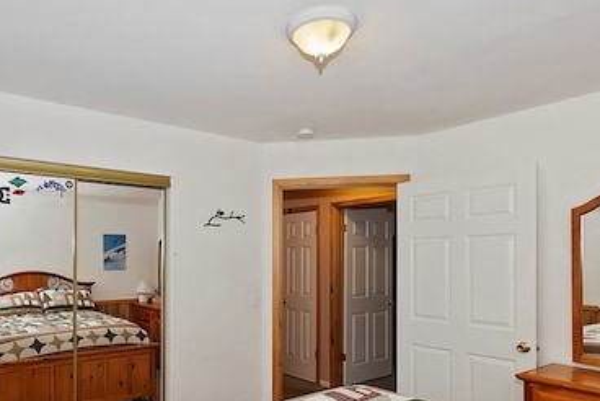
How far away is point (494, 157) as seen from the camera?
3.49 m

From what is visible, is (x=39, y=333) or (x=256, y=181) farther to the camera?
(x=256, y=181)

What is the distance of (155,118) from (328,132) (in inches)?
50.5

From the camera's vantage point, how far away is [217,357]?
343cm

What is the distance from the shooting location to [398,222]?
3.75m

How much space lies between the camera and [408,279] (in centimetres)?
365

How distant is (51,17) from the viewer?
182cm

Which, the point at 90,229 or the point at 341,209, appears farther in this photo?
the point at 341,209

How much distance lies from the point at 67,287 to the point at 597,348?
3.15m

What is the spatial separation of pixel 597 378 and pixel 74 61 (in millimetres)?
3159

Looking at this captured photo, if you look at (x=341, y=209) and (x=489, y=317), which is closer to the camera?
(x=489, y=317)

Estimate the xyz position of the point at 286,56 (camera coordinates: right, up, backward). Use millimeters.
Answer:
(-87, 665, -2328)

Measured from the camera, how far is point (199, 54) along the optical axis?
224 centimetres

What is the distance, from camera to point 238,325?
11.8 ft

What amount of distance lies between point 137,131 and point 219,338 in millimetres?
1637

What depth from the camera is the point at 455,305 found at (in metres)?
3.36

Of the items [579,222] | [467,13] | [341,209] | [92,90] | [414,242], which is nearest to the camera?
[467,13]

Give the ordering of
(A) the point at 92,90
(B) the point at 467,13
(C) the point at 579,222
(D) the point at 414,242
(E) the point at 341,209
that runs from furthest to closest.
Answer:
(E) the point at 341,209, (D) the point at 414,242, (C) the point at 579,222, (A) the point at 92,90, (B) the point at 467,13

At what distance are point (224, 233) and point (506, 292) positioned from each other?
6.37ft

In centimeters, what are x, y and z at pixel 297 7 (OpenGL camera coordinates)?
(-3, 71, -189)

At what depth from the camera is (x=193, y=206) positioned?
3.43 meters

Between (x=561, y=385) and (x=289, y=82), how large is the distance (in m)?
2.14

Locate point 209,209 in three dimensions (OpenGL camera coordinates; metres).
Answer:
(-0.70, -0.07, -3.52)
